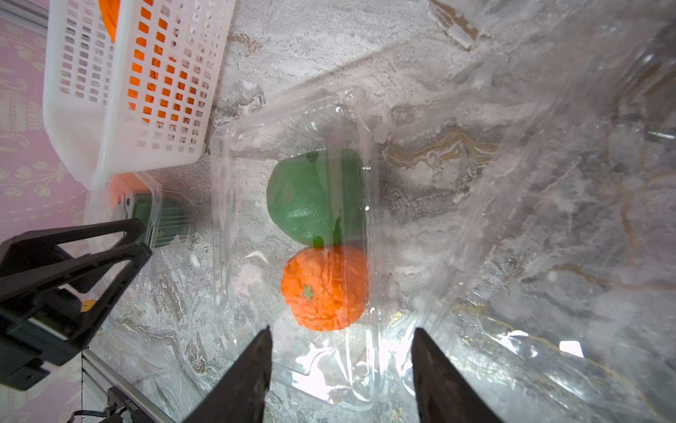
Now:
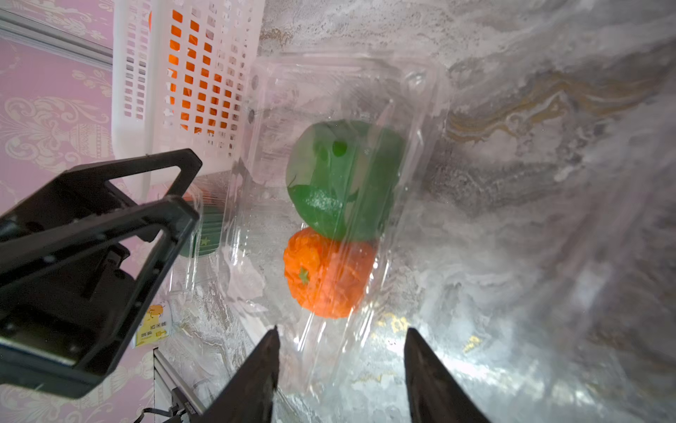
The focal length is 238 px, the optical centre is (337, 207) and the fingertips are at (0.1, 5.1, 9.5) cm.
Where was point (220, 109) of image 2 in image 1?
[184, 105]
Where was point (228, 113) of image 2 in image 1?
[192, 109]
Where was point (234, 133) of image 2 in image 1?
[197, 129]
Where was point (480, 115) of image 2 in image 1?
[410, 148]
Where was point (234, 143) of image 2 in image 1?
[196, 138]
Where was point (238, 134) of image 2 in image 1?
[201, 130]
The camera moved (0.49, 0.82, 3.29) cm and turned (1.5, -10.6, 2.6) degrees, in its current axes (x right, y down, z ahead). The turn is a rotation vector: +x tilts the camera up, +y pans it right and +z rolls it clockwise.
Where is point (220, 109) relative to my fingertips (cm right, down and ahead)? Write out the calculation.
In image 1: (184, 105)
Lens distortion: small
Corrected for the turn = (184, 105) rotated by (-1.5, 10.6, -2.6) degrees = (238, 127)
Parallax in x = 238 - 220 = 18 px
Pixels from centre = 238 - 337 = -99 px
Depth = (focal length × move right - pixels from centre × move ahead) / parallax = (238 × 0.49 - (-99) × 3.29) / 18 = (116.62 - (-325.71)) / 18 = 442.33 / 18 = 24.6 cm
Right of the camera ≈ -12.2 cm
Down from the camera ≈ -9.5 cm
From the fingertips = (right, down, depth) - fingertips = (-12.2, -9.5, 24.6) - (0.1, 5.1, 9.5) = (-12.3, -14.6, 15.1) cm
Between the fingers? no
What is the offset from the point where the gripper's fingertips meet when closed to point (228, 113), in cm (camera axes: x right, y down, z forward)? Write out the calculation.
In image 1: (192, 109)
Lens distortion: small
Corrected for the turn = (192, 109) rotated by (-1.5, 10.6, -2.6) degrees = (244, 129)
Parallax in x = 244 - 228 = 16 px
Pixels from centre = 244 - 337 = -93 px
Depth = (focal length × move right - pixels from centre × move ahead) / parallax = (238 × 0.49 - (-93) × 3.29) / 16 = (116.62 - (-305.97)) / 16 = 422.59 / 16 = 26.4 cm
Right of the camera ≈ -12.2 cm
Down from the camera ≈ -9.8 cm
From the fingertips = (right, down, depth) - fingertips = (-12.2, -9.8, 26.4) - (0.1, 5.1, 9.5) = (-12.3, -14.9, 16.9) cm
Between the fingers? no
